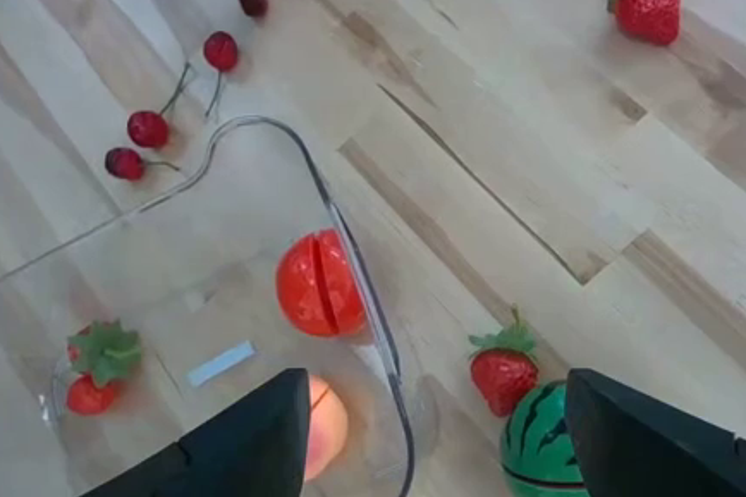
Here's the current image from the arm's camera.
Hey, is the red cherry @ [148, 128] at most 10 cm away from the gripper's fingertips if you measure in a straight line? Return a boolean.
false
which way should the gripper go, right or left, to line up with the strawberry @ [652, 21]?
right
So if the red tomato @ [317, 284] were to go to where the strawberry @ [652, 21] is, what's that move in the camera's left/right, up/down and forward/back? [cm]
16.5 cm right, 13.2 cm up, 1.6 cm forward
